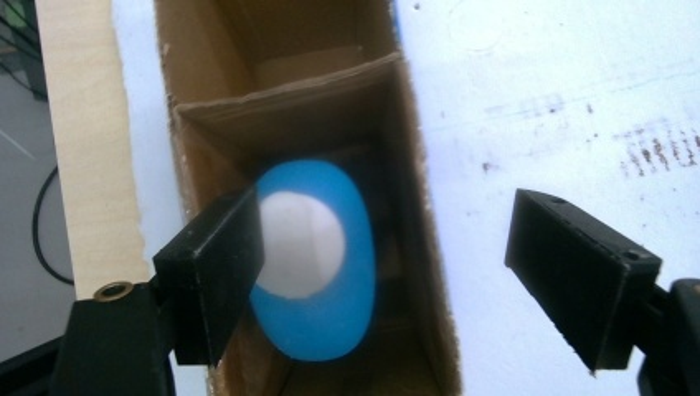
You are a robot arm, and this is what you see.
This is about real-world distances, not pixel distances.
distance between the spot at pixel x=619, y=116 and the spot at pixel x=304, y=94:
11.5 inches
the spot at pixel x=619, y=116 depth value:
12.0 inches
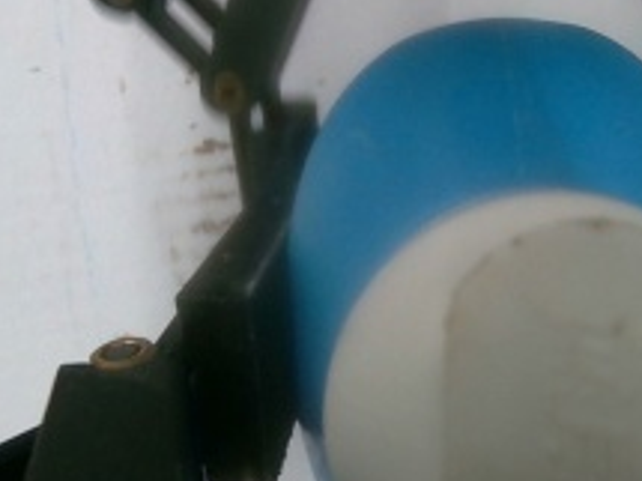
distance between the spot at pixel x=365, y=333 and the white cap at x=544, y=374:
0.7 inches
the white cap at x=544, y=374 depth value:
2.2 inches
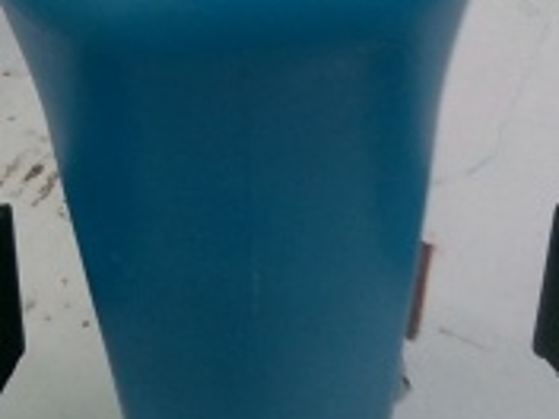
distance between the bottle at x=242, y=172 and the spot at pixel x=519, y=331:
7.2 inches
the bottle at x=242, y=172 depth value:
2.2 inches
